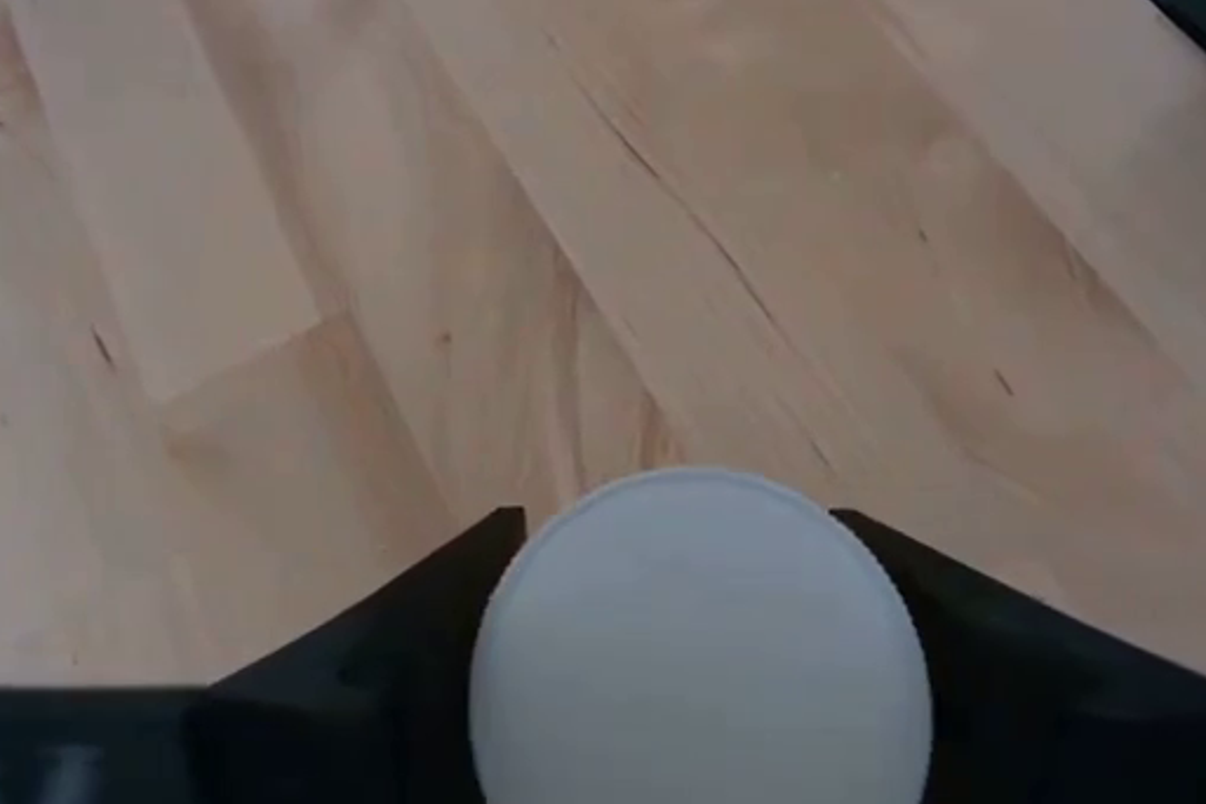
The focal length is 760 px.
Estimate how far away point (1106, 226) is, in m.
0.17
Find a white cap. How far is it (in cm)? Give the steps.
Position in the image: (704, 706)
Endpoints: (476, 652), (920, 652)
Span in the image = 920 - 476 = 444 px
Physical span ≈ 4.2 cm
Depth = focal length · physical span / span in the image = 760 · 4.2 / 444 = 7.2 cm
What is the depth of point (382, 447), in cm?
15.9
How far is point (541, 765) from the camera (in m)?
0.07
